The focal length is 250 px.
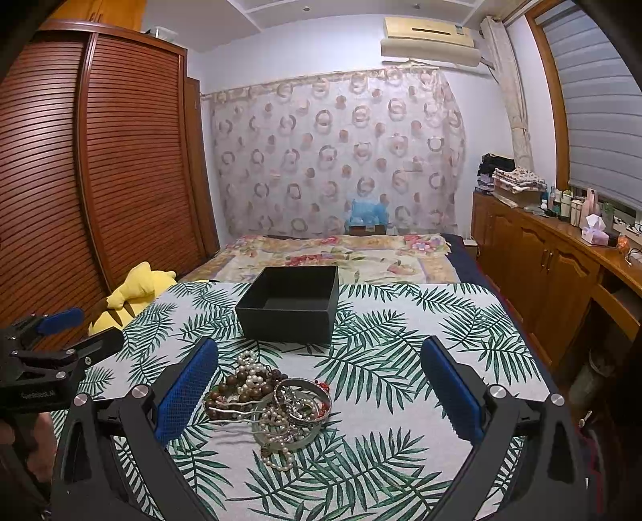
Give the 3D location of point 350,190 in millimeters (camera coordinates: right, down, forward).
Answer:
(272, -713, 2099)

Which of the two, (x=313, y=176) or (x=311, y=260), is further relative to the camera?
(x=313, y=176)

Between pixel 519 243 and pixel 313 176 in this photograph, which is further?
pixel 313 176

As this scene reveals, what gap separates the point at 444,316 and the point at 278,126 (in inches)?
85.15

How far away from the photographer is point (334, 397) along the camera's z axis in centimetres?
24.6

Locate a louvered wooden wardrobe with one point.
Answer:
(100, 160)

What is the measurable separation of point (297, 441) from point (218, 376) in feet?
0.460

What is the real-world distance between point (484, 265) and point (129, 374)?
7.395 feet

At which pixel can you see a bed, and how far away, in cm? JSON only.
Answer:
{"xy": [341, 256], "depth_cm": 132.9}

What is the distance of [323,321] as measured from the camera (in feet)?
1.000

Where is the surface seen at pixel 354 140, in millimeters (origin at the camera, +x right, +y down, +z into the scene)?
(295, -1114, 1902)

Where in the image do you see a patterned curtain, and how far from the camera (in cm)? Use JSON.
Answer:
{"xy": [332, 152], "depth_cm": 197.1}

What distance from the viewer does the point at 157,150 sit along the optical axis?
968mm

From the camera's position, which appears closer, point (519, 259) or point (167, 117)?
point (167, 117)

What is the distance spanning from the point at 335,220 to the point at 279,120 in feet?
3.511

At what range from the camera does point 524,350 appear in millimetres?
240

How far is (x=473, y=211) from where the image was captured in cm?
189.3

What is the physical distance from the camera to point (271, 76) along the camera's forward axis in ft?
5.677

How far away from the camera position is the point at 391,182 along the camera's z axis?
6.559ft

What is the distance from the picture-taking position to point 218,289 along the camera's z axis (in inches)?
19.36

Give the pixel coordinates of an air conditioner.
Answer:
[429,38]
